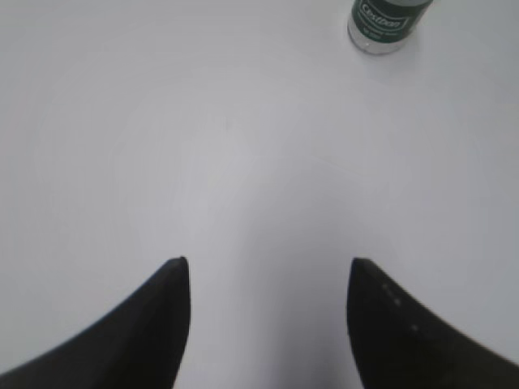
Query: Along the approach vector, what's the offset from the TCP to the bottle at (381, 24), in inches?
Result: 9.8
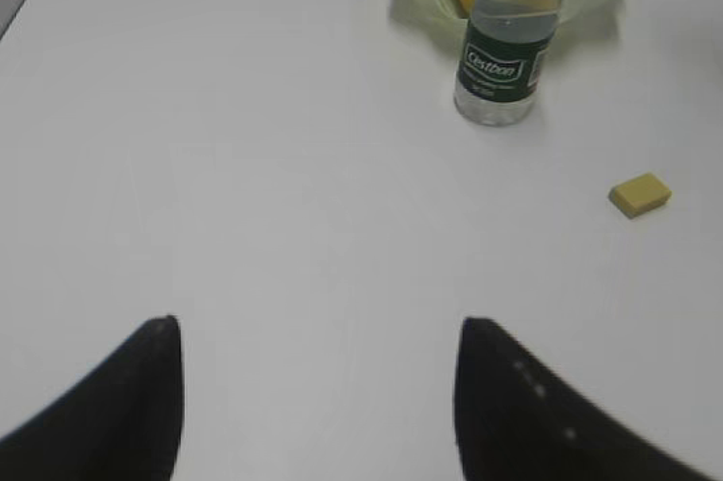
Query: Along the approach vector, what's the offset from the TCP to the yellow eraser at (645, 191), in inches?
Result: 12.1
